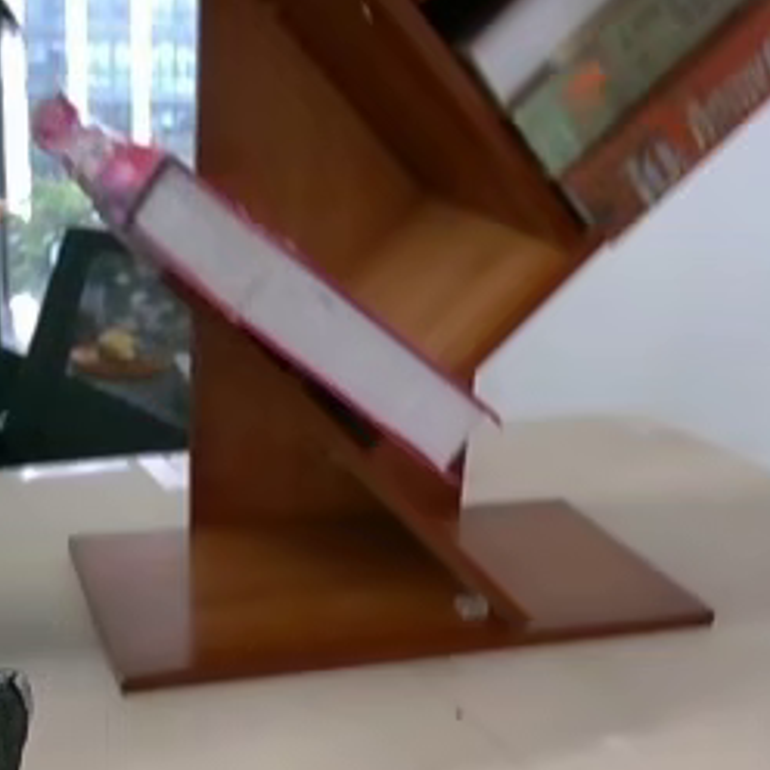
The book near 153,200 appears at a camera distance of 41.4cm.
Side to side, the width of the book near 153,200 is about 3.1cm.
